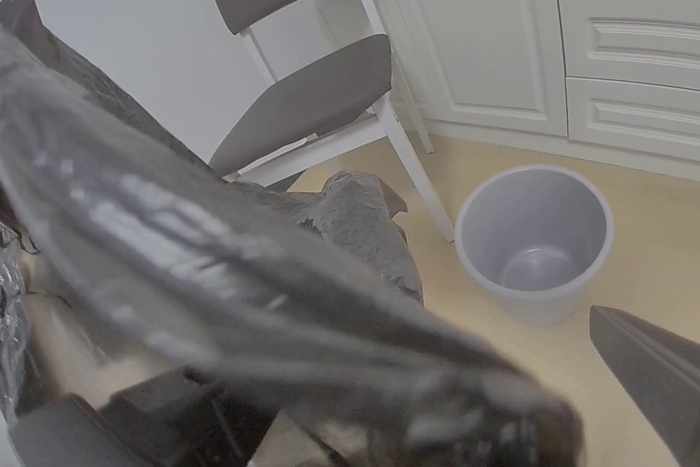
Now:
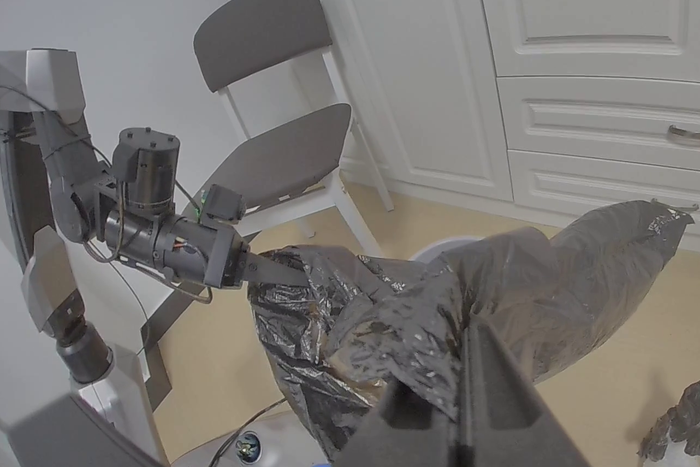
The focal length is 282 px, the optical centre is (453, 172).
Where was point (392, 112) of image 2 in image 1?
[434, 42]
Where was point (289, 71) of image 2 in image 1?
[313, 9]
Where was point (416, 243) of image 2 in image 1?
[464, 184]
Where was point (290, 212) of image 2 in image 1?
[335, 146]
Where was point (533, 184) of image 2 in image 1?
[591, 116]
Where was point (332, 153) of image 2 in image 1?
[381, 76]
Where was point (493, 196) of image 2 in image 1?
[545, 131]
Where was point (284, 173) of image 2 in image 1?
[326, 102]
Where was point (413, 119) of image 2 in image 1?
[458, 49]
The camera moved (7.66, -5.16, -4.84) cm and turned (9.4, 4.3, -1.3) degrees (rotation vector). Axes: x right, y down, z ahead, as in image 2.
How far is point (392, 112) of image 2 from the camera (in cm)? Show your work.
Same point in image 1: (434, 42)
Lens distortion: too large to triangulate
Estimated depth ≈ 78.6 cm
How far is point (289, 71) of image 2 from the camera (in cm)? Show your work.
Same point in image 1: (313, 9)
Lens distortion: too large to triangulate
Estimated depth ≈ 90.3 cm
